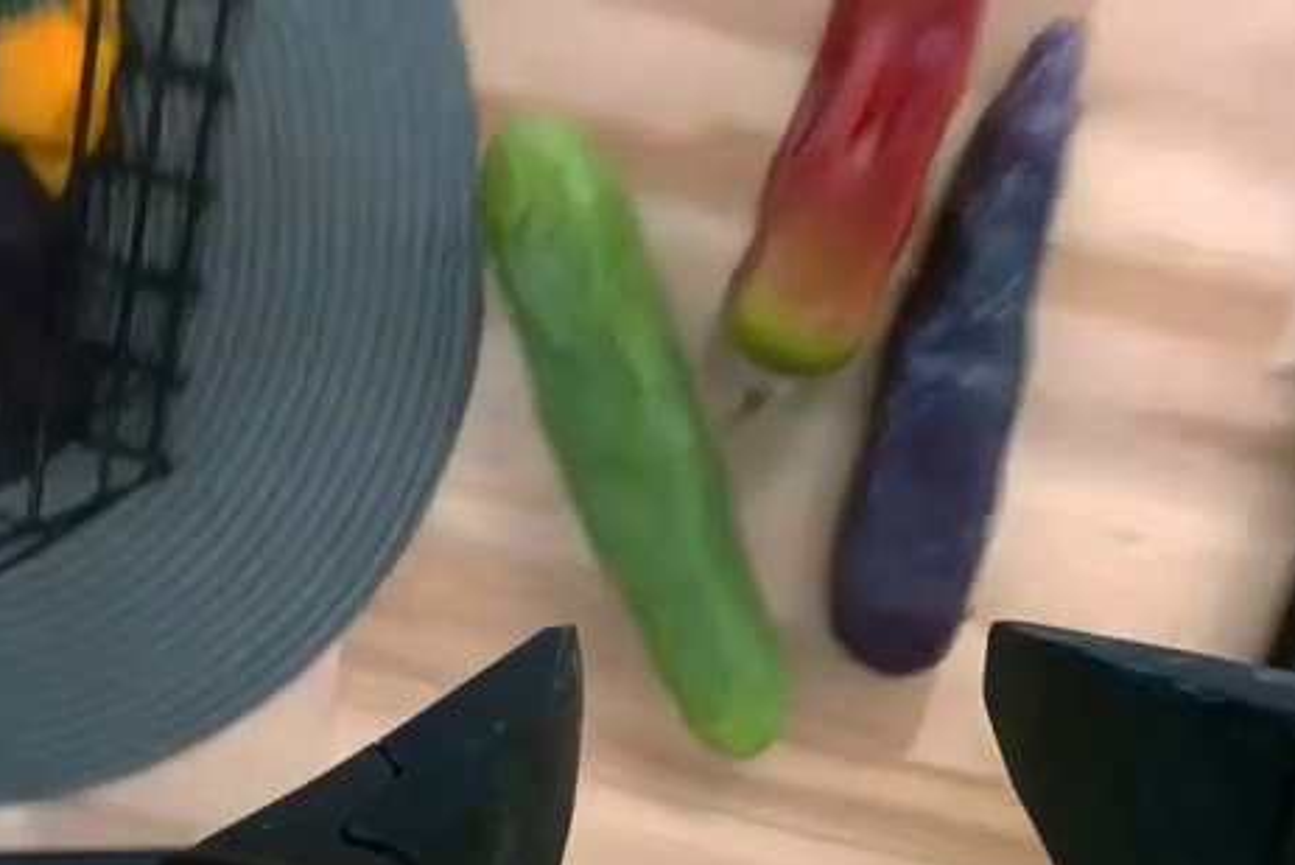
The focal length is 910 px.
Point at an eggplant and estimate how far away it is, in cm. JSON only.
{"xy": [921, 502], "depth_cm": 22.0}
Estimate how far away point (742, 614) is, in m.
0.233
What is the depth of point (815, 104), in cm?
21.4
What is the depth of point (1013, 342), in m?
0.217
